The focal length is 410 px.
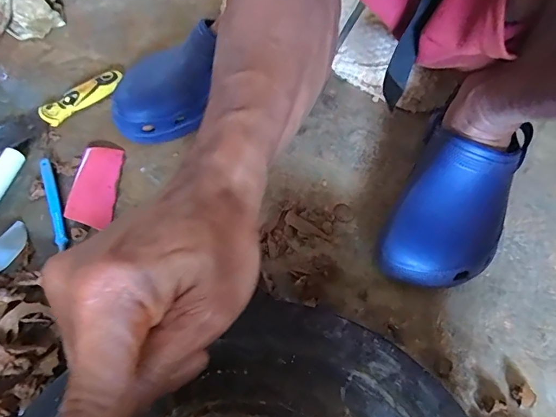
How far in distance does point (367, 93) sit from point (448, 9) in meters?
0.20

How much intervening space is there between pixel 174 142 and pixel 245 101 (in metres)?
0.28

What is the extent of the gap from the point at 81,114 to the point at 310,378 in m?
0.42

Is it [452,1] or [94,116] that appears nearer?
[452,1]

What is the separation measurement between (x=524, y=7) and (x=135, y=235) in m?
0.30

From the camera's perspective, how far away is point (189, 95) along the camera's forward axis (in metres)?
0.47

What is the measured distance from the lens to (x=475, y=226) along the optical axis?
15.55 inches

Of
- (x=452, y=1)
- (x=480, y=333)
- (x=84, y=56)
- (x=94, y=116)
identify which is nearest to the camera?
(x=452, y=1)

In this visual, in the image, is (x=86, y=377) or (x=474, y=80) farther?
(x=474, y=80)

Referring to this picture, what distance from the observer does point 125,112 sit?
46.4 cm

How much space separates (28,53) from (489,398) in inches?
26.73

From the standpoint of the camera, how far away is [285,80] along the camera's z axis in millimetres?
259

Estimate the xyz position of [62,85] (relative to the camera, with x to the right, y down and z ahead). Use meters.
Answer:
(-0.270, -0.150, 0.532)

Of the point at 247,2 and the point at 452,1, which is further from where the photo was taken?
the point at 452,1

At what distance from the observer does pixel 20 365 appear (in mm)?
331

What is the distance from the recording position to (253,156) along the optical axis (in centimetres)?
21.8

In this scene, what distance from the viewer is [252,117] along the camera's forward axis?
8.92 inches

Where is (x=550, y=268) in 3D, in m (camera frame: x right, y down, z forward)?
(0.288, 0.065, 0.428)

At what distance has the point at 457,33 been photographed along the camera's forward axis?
35.1 centimetres

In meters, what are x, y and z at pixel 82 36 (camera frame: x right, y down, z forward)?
(-0.268, -0.231, 0.591)

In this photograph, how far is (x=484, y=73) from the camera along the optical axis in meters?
0.39

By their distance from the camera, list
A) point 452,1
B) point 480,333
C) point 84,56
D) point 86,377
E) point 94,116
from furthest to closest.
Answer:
1. point 84,56
2. point 94,116
3. point 480,333
4. point 452,1
5. point 86,377

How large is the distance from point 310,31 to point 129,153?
0.28m
